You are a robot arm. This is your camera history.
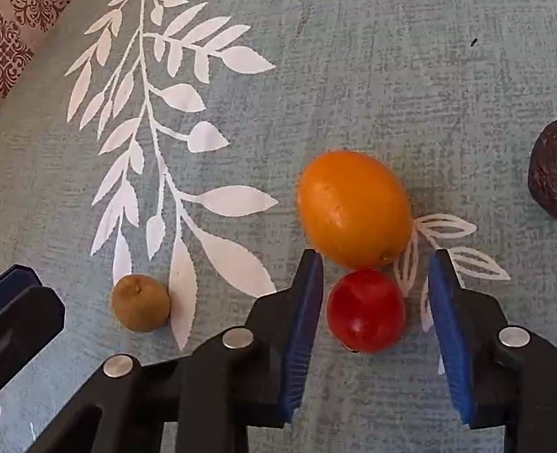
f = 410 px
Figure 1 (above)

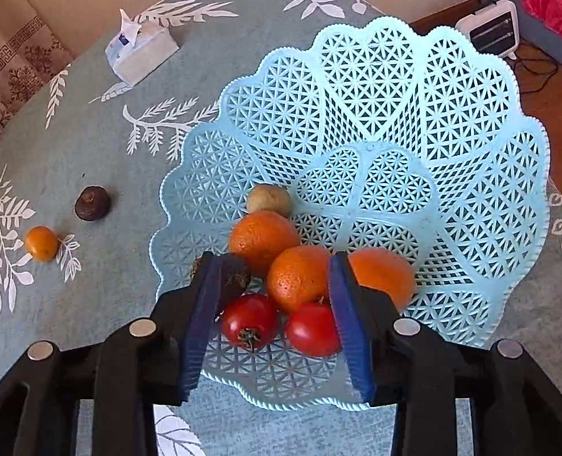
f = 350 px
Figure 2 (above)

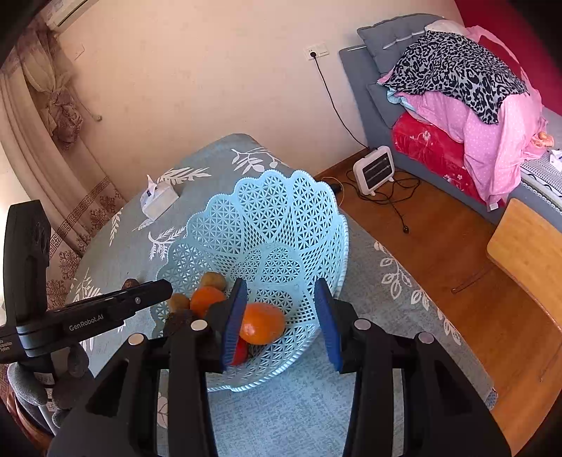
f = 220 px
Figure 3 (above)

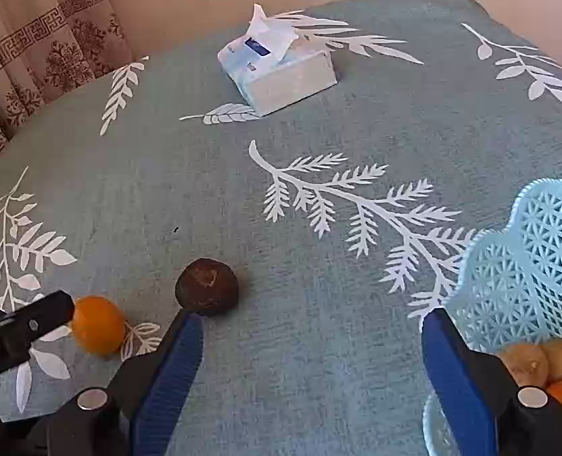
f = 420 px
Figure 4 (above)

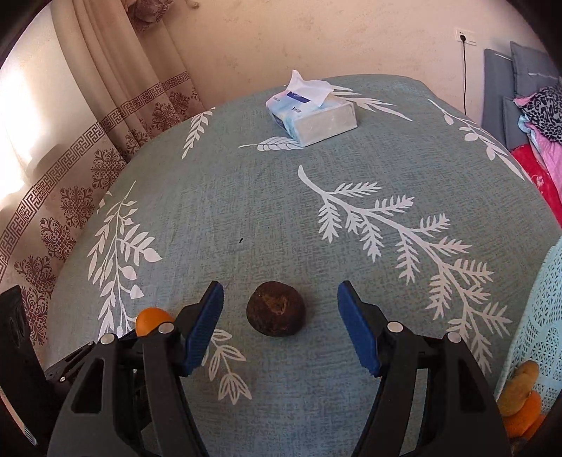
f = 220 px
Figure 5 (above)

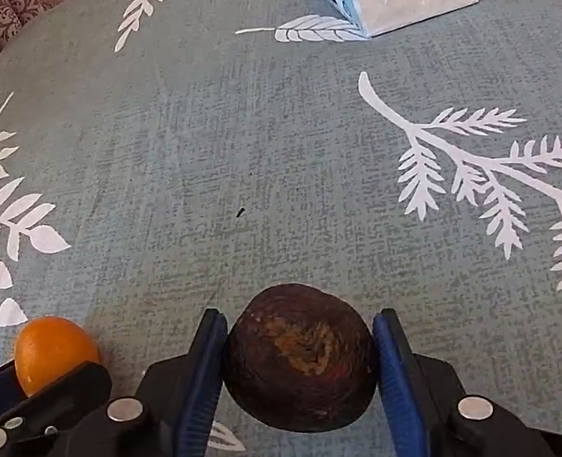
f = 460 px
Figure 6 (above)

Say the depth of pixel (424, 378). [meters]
approximately 0.086m
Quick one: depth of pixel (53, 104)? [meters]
approximately 0.359m
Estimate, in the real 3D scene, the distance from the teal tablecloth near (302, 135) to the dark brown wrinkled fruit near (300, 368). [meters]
approximately 0.157m
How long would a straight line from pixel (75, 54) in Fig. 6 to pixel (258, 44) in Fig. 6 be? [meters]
approximately 0.230m
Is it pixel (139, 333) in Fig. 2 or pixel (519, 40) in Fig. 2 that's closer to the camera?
pixel (139, 333) in Fig. 2
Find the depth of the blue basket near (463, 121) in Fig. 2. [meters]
approximately 0.168m
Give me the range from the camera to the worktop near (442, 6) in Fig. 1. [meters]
approximately 0.172m
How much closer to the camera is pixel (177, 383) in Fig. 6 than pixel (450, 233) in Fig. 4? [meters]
0.161m
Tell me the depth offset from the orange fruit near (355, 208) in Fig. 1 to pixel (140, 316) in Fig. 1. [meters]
approximately 0.043m
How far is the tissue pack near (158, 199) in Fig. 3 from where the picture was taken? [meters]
approximately 0.463m
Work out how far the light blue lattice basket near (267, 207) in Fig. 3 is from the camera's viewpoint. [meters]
approximately 0.248m
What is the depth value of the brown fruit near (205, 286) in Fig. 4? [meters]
approximately 0.253m
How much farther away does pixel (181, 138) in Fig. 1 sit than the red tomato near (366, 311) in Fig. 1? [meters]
approximately 0.092m
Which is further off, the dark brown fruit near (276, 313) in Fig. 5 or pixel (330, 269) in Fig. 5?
pixel (330, 269) in Fig. 5
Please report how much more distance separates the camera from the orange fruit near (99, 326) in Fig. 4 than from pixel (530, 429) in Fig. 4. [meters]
approximately 0.184m
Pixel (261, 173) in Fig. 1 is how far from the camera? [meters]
approximately 0.185m
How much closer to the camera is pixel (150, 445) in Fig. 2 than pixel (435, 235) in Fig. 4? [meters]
0.196m
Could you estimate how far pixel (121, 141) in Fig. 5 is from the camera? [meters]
approximately 0.487m
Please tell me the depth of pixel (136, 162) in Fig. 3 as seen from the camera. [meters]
approximately 1.077m
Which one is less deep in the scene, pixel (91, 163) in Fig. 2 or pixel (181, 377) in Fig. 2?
pixel (181, 377) in Fig. 2
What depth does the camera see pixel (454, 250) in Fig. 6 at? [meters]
approximately 0.174m
